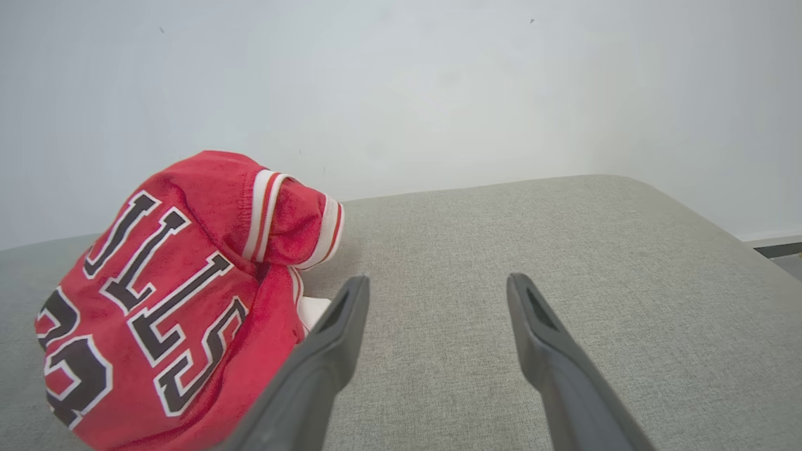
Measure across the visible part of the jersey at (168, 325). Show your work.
Physical size ≈ 19.6 cm
Endpoints: (81, 439), (285, 174)
Apparent size = sqrt((285 - 81)^2 + (439 - 174)^2) = 334 px
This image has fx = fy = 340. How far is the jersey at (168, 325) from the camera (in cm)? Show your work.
Depth = focal length * physical size / apparent size = 340 * 19.6 / 334 = 20.0 cm
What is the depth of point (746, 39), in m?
0.57
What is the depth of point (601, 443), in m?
0.06
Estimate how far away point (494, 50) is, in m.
0.55
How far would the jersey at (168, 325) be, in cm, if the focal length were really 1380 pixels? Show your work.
Depth = focal length * physical size / apparent size = 1380 * 19.6 / 334 = 81.0 cm
